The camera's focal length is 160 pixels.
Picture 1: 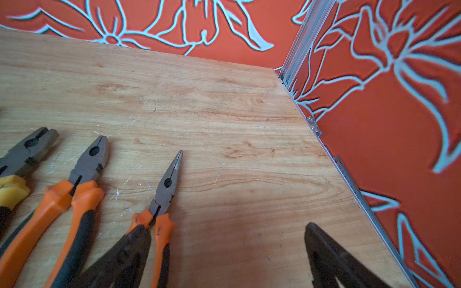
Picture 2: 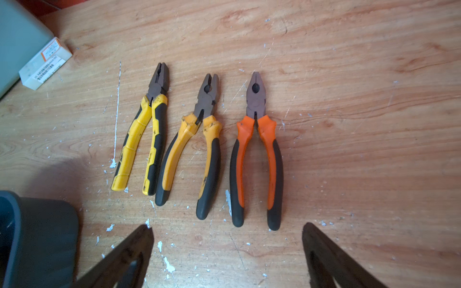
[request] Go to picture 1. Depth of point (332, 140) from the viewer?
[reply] 0.337 m
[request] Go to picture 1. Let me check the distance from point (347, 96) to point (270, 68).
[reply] 0.215 m
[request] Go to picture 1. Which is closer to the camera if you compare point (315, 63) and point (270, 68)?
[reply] point (315, 63)
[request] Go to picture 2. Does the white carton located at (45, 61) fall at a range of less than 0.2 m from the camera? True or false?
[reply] false
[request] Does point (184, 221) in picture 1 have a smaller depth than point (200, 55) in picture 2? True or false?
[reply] true
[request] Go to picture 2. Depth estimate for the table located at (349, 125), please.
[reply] 0.176 m
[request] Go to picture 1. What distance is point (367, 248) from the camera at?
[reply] 0.193 m
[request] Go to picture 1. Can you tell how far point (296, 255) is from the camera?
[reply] 0.171 m
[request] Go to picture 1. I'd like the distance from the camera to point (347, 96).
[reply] 0.315 m
